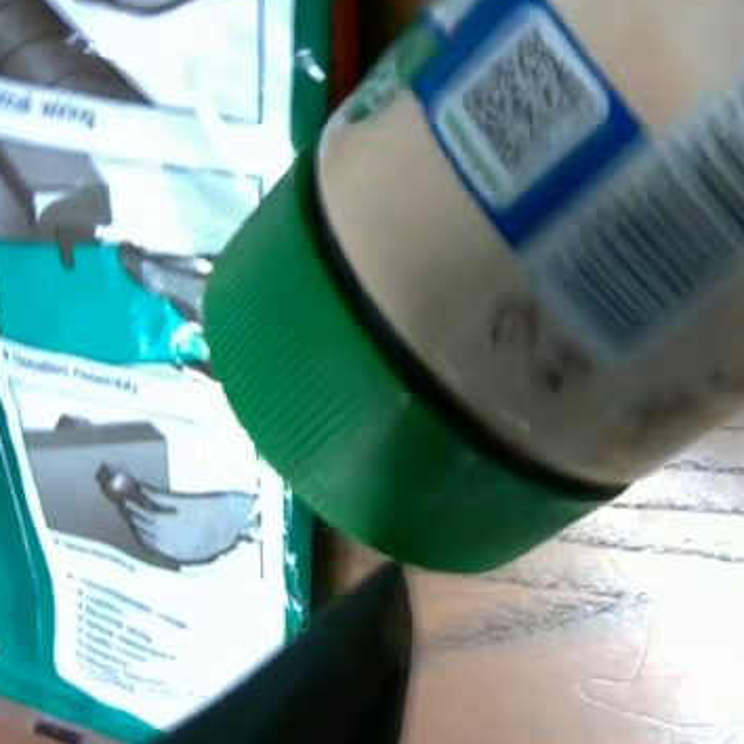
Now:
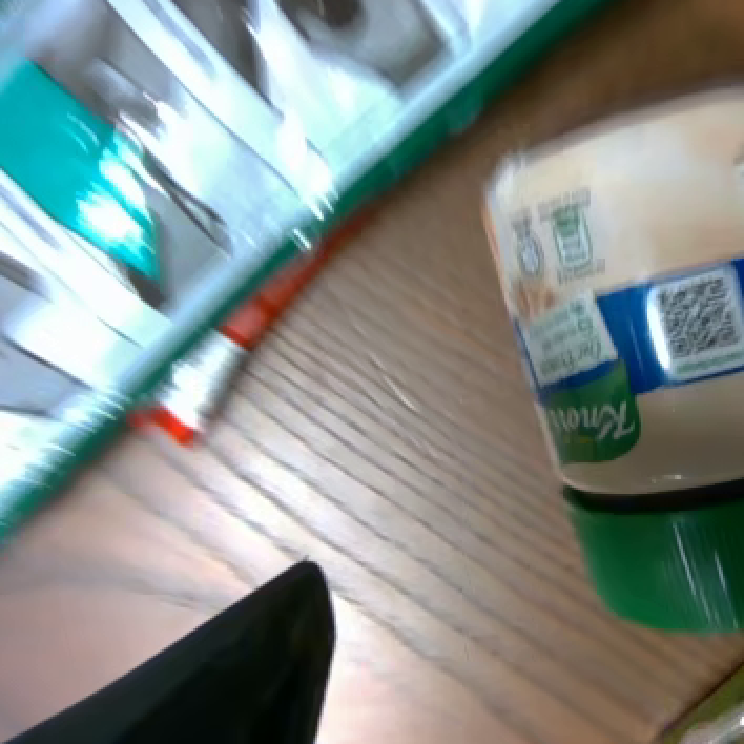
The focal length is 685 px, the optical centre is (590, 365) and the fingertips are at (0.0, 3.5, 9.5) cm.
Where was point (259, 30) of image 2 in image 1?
[99, 42]
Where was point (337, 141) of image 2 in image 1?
[257, 97]
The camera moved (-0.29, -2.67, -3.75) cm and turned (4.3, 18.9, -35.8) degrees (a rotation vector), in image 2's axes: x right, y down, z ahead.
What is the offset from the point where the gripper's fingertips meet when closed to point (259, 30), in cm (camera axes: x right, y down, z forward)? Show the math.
Same point in image 1: (99, 42)
Lens distortion: small
Without the rotation = (99, 42) rotated by (-4.3, -18.9, 35.8) degrees = (86, -327)
Disparity in y = -327 − 30 = -357 px
Pixels from centre = -327 − 365 = -692 px
Depth = (focal length × move down − pixels from centre × move ahead) / disparity = (685 × (-2.67) − (-692) × (-3.75)) / (-357) = (-1828.95 − 2595) / (-357) = -4423.95 / (-357) = 12.4 cm
Right of the camera = (x − centre x) × depth / focal length = (259 − 590) × 12.4 / 685 = -6.0 cm
Down from the camera = (y − centre y) × depth / focal length = (30 − 365) × 12.4 / 685 = -6.1 cm
Offset = (right, down, depth) − fingertips = (-6.0, -6.1, 12.4) − (0.0, 3.5, 9.5) = (-6.0, -9.6, 2.9) cm
Between the fingers? no
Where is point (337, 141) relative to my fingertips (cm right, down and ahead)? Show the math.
Same point in image 1: (257, 97)
Lens distortion: small
Without the rotation = (257, 97) rotated by (-4.3, -18.9, 35.8) degrees = (218, -130)
Disparity in y = -130 − 141 = -271 px
Pixels from centre = -130 − 365 = -495 px
Depth = (focal length × move down − pixels from centre × move ahead) / disparity = (685 × (-2.67) − (-495) × (-3.75)) / (-271) = (-1828.95 − 1856.25) / (-271) = -3685.2 / (-271) = 13.6 cm
Right of the camera = (x − centre x) × depth / focal length = (337 − 590) × 13.6 / 685 = -5.0 cm
Down from the camera = (y − centre y) × depth / focal length = (141 − 365) × 13.6 / 685 = -4.4 cm
Offset = (right, down, depth) − fingertips = (-5.0, -4.4, 13.6) − (0.0, 3.5, 9.5) = (-5.0, -7.9, 4.1) cm
Between the fingers? no
